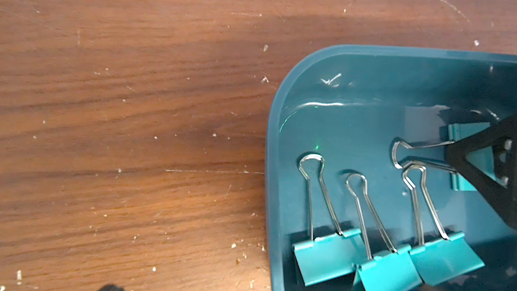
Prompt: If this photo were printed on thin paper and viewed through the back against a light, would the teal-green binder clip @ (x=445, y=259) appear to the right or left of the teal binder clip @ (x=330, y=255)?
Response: left

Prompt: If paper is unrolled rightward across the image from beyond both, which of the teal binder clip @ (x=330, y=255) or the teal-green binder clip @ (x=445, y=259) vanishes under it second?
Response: the teal-green binder clip

